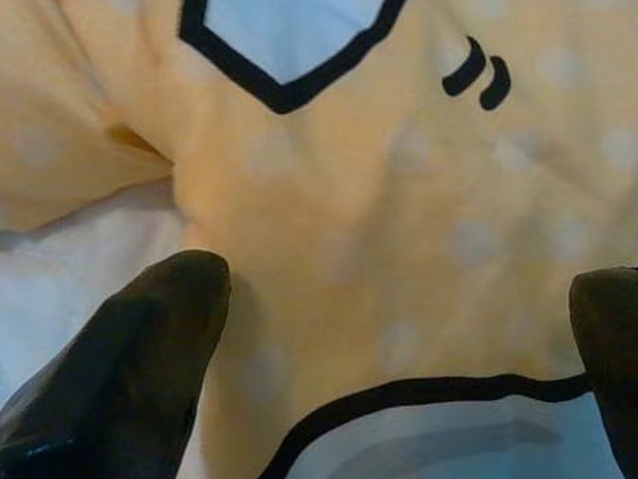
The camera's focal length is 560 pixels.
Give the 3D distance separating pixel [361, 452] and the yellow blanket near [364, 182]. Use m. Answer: About 0.062 meters.
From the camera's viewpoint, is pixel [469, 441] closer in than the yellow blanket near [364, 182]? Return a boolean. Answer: False
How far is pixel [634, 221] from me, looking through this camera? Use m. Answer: About 0.131 meters.
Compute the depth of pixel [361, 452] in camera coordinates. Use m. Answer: About 0.127 meters.
